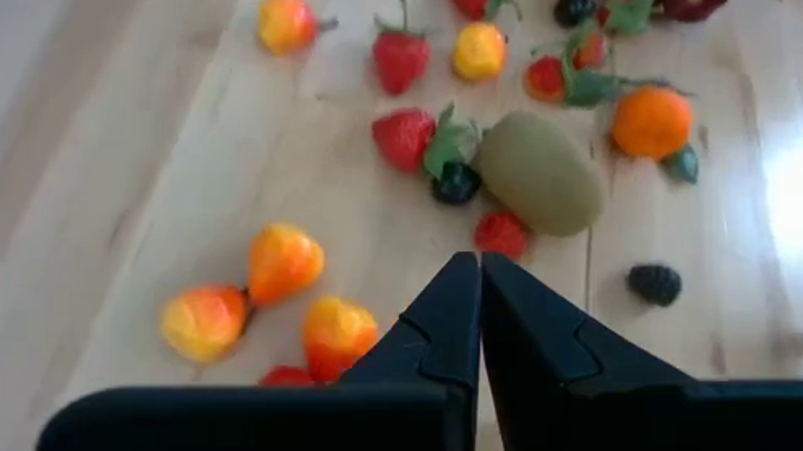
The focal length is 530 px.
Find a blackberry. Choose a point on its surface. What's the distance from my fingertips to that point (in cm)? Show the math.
Where the fingertips would meet: pixel (491, 282), depth ≈ 10.9 cm
Blackberry: pixel (654, 279), depth ≈ 28.0 cm
Ahead = object depth - fingertip depth = 28.0 - 10.9 = 17.1 cm
Right of the fingertips ≈ 10.3 cm
Down from the fingertips ≈ 2.8 cm
Total distance = √(ahead² + right² + down²) = √(17.1² + 10.3² + 2.8²) = 20.2 cm
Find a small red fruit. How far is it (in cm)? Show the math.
Pixel: (502, 236)
Opposite edges: (478, 226), (526, 241)
Apparent size = √((526 - 478)² + (241 - 226)²) = 50 px
Physical size ≈ 2.6 cm
Distance from the camera = focal length · physical size / apparent size = 530 · 2.6 / 50 = 27.6 cm
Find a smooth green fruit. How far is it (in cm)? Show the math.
Pixel: (542, 177)
Opposite edges: (490, 129), (592, 222)
Apparent size = √((592 - 490)² + (222 - 129)²) = 138 px
Physical size ≈ 6.9 cm
Distance from the camera = focal length · physical size / apparent size = 530 · 6.9 / 138 = 26.5 cm
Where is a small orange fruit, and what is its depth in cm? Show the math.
Pixel: (339, 328)
Opposite edges: (307, 360), (361, 306)
Apparent size = √((361 - 307)² + (360 - 306)²) = 76 px
Physical size ≈ 3.0 cm
Distance from the camera = focal length · physical size / apparent size = 530 · 3.0 / 76 = 20.9 cm
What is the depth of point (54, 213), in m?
0.226
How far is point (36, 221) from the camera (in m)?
0.223
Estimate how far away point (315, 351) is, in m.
0.213
